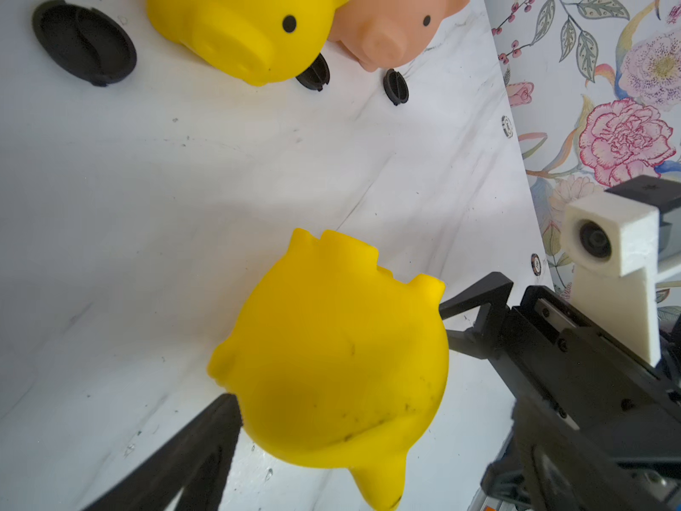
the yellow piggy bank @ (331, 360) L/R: Left.
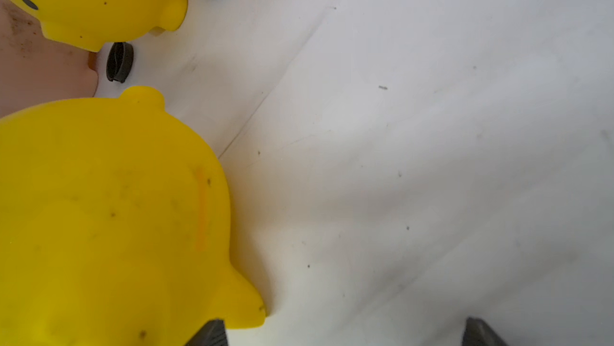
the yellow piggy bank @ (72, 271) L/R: Left.
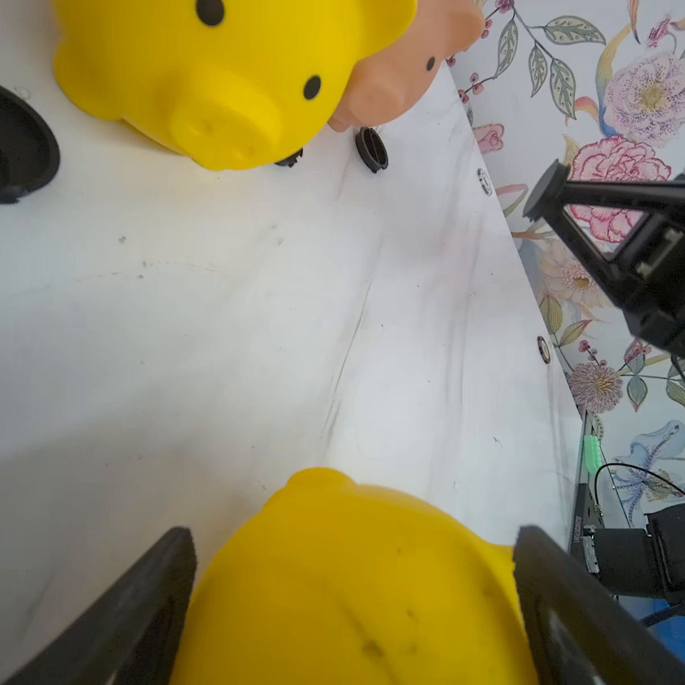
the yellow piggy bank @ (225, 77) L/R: Left.
